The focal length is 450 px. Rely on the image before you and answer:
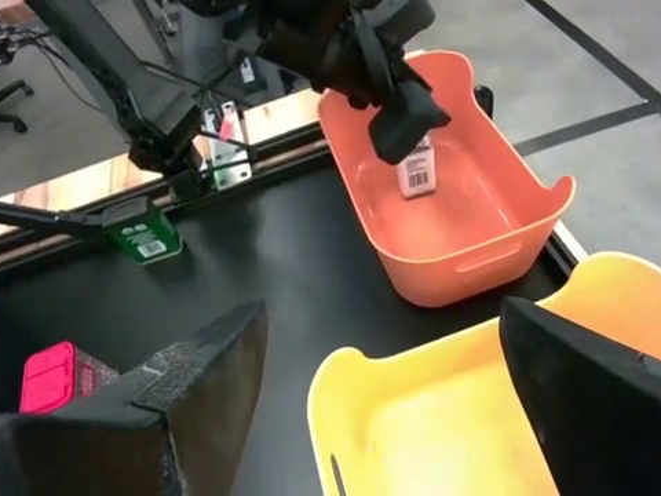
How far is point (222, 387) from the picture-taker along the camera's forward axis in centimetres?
7.8

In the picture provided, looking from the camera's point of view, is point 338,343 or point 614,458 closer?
point 614,458

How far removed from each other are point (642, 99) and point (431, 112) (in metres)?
1.832

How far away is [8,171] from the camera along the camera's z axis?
236.2 cm

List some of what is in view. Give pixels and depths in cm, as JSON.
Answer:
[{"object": "yellow bin", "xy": [630, 318], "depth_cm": 34.5}]

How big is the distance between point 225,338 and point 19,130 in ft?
10.169

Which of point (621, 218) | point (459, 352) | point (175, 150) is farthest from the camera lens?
point (621, 218)

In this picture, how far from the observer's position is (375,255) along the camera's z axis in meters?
0.517

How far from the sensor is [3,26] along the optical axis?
56.13 inches

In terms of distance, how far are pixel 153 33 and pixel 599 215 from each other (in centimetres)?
239.5

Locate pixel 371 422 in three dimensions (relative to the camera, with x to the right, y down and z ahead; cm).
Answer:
(3.7, 15.6, 39.9)

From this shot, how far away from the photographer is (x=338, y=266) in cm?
52.1

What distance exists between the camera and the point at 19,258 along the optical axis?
0.632 m

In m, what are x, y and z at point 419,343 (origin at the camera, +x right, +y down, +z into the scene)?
(0.089, 0.095, 0.443)

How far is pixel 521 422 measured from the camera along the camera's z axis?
0.378 meters

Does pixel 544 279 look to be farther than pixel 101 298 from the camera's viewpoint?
No

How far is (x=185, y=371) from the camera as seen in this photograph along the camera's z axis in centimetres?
7.0

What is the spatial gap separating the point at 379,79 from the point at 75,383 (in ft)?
1.271
